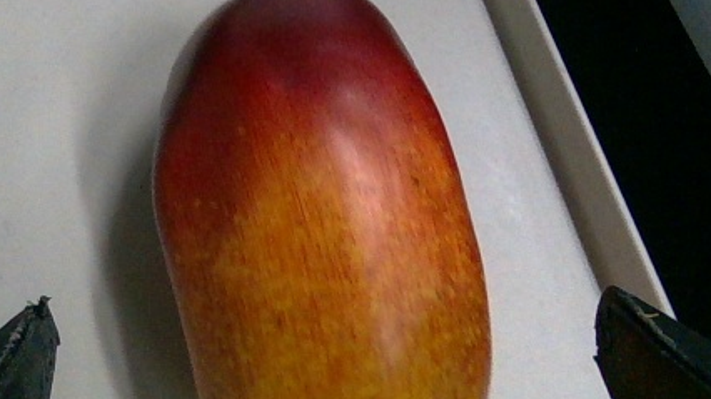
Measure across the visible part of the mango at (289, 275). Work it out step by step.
Real size ≈ 5.4 cm
Edges: (177, 301), (472, 235)
Size in pixels = sqrt((472 - 177)^2 + (301 - 235)^2) = 302 px
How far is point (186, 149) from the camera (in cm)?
12.4
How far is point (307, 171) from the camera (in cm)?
11.3
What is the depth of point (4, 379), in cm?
8.1
